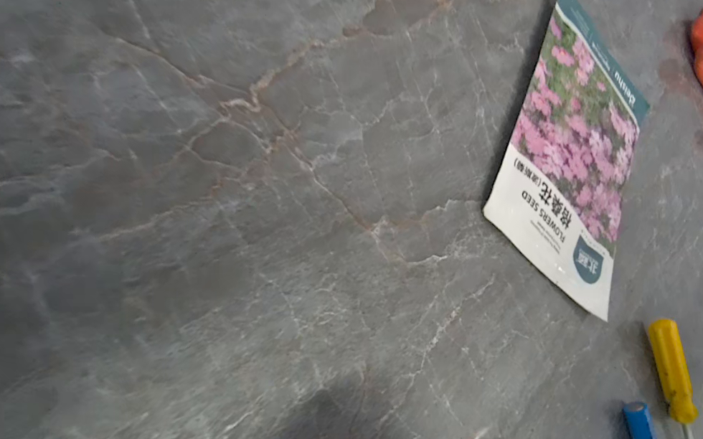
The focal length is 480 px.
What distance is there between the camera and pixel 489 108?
0.842 ft

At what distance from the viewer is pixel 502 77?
26.7 cm

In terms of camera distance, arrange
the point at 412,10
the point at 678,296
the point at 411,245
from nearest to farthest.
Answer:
the point at 411,245 → the point at 412,10 → the point at 678,296

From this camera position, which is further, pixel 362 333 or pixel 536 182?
pixel 536 182

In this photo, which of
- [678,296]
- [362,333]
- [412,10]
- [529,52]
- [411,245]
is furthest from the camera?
[678,296]

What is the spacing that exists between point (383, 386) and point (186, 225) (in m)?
0.094

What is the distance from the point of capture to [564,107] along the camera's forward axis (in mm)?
281

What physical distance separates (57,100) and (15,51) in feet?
0.050

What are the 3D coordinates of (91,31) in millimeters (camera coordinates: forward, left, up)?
(162, 78, 53)

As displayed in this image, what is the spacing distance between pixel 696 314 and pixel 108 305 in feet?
1.311

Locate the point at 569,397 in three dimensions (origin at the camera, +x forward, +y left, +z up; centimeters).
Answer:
(25.1, -12.1, -9.3)

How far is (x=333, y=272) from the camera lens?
0.189 meters

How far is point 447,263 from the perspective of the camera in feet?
0.725

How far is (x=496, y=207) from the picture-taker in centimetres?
24.0

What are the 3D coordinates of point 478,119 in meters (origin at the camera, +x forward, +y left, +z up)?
(0.250, -0.067, 0.048)

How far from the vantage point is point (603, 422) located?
0.866ft

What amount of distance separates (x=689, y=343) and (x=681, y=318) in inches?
0.76

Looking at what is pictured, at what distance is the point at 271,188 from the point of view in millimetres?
183

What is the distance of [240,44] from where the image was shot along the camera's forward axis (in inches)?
7.38

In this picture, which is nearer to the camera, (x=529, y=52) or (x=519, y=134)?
(x=519, y=134)

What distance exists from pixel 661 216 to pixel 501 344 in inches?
8.02

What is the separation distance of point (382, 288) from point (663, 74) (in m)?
0.337

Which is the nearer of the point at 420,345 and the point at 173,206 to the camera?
the point at 173,206
